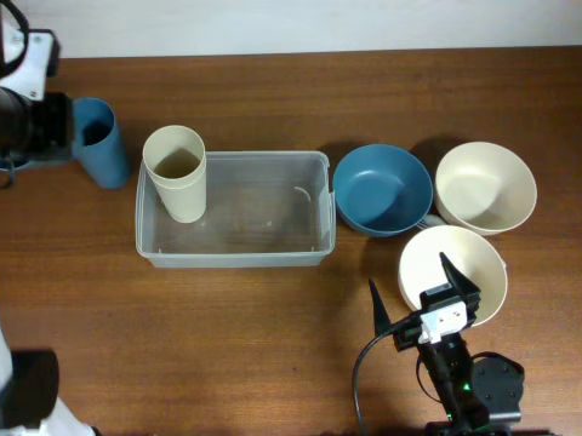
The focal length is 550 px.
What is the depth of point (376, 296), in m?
0.743
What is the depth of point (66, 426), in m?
0.605
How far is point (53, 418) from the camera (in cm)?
56.9
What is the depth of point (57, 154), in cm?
54.4
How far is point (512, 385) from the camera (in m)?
0.597
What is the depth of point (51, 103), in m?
0.543
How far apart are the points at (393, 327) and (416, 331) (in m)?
0.028
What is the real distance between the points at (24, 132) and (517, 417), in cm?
57.3
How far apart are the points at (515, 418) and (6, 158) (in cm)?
59.0
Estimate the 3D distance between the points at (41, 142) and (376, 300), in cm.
46.1
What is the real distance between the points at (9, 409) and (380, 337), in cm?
47.8
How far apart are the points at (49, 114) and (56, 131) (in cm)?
1.8
